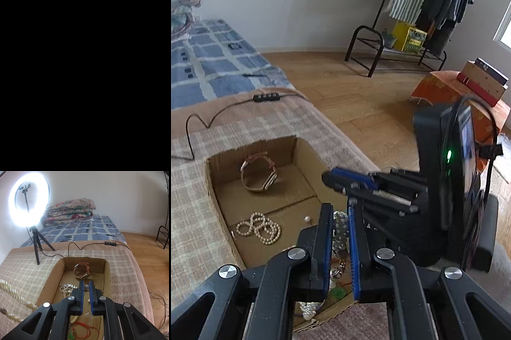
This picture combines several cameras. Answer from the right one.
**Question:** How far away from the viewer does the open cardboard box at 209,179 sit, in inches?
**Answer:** 10.5 inches.

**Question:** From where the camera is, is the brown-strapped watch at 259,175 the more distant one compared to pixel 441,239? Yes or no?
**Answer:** Yes.

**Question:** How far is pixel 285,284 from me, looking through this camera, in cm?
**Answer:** 6.4 centimetres.

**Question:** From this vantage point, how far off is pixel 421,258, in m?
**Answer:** 0.132 metres.

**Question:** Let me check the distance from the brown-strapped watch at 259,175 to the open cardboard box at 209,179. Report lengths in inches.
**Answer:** 3.7 inches.

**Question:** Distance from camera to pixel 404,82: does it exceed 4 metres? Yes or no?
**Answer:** No.

